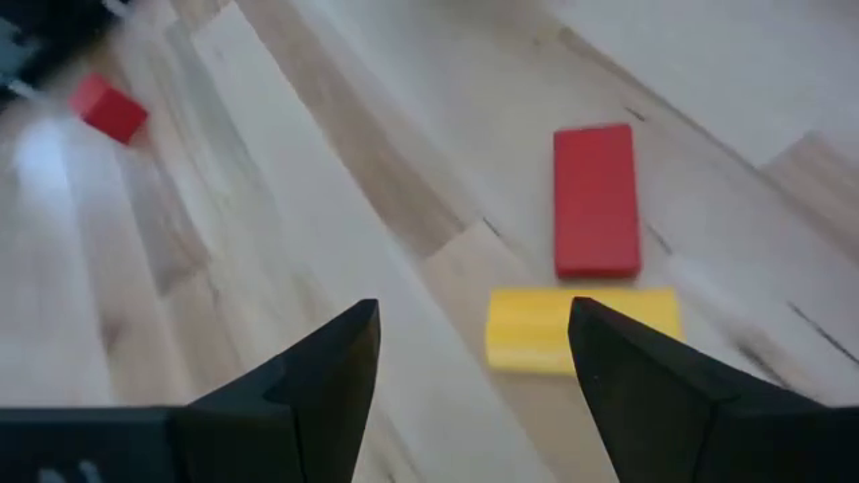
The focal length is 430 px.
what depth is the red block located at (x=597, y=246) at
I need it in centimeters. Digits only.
15.8
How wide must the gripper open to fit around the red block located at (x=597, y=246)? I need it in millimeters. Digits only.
29
